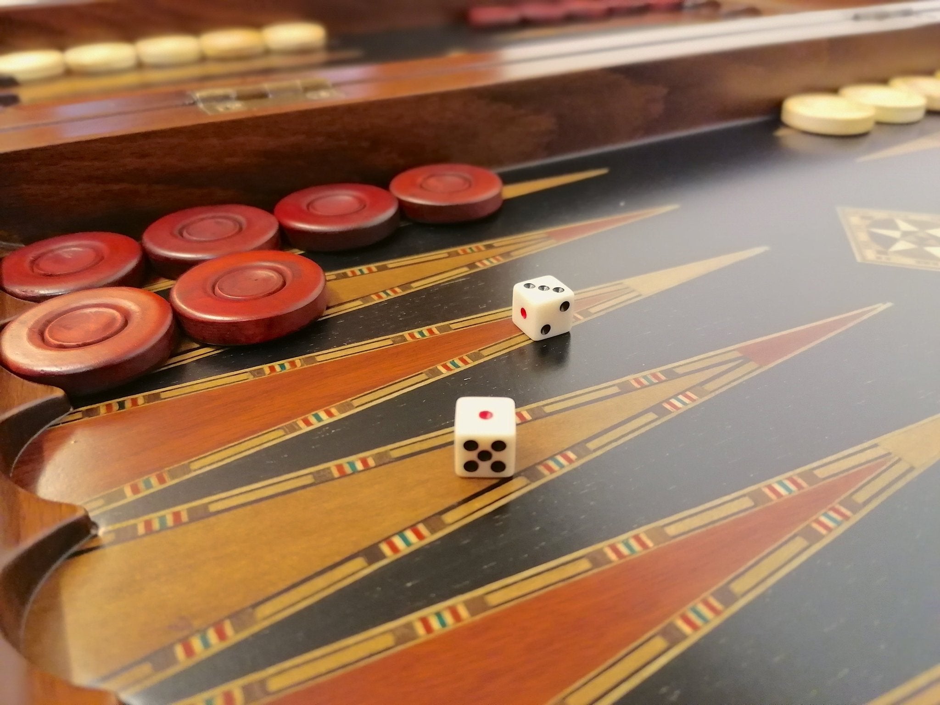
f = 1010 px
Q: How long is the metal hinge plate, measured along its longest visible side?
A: Roughly 0.038 metres
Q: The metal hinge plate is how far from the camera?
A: Roughly 0.265 metres
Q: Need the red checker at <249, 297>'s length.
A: Roughly 0.033 metres
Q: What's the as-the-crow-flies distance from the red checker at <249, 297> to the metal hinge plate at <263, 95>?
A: Roughly 0.074 metres
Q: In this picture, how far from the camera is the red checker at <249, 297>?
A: Roughly 0.217 metres
